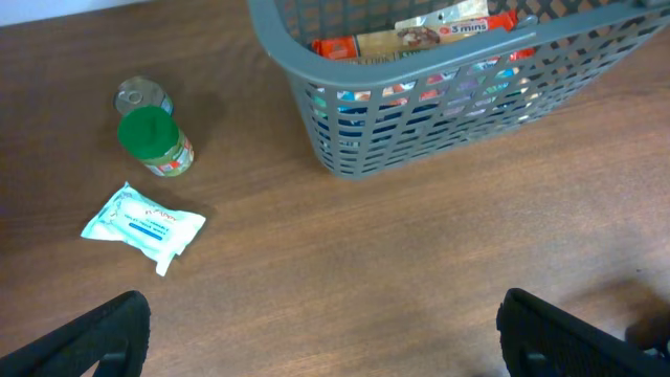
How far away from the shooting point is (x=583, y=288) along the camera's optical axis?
1.421 ft

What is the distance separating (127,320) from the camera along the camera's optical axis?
0.084 m

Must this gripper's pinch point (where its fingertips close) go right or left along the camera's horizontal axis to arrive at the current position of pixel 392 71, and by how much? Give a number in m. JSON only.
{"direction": "right", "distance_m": 0.036}

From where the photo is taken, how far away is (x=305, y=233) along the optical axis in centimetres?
45.4

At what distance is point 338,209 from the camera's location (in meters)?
0.467

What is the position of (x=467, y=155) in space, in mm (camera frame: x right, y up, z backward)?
(194, 50, -501)

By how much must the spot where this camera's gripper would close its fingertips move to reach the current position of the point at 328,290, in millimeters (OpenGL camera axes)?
(-9, -94, -333)

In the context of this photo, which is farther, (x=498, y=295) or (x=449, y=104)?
(x=498, y=295)

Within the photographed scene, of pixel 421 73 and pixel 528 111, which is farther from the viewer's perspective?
pixel 528 111

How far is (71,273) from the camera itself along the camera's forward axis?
0.430m

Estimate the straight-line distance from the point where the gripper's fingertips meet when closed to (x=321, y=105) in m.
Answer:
0.205

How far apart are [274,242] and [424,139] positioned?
231mm

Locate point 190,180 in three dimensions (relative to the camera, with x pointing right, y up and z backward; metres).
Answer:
(-0.207, 0.012, -0.480)

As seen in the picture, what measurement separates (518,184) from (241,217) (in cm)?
39.4

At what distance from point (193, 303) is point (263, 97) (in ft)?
1.029

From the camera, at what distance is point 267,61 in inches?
22.12

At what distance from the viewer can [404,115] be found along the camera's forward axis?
1.006 feet

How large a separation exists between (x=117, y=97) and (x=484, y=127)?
514 millimetres

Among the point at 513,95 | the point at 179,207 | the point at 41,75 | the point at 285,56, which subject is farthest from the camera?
the point at 41,75

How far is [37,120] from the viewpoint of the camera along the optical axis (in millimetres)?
515

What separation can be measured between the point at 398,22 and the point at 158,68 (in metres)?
0.397

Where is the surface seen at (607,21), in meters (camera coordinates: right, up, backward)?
(0.190, 0.117, -0.235)

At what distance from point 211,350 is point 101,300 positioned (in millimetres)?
156

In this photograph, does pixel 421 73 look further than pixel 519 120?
No

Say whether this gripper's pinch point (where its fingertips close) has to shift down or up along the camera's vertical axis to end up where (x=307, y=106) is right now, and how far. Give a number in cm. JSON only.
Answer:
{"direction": "up", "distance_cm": 10.6}

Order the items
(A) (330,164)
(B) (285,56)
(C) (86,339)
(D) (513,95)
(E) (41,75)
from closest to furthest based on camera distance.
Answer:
(C) (86,339) → (B) (285,56) → (D) (513,95) → (A) (330,164) → (E) (41,75)

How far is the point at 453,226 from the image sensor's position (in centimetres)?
46.1
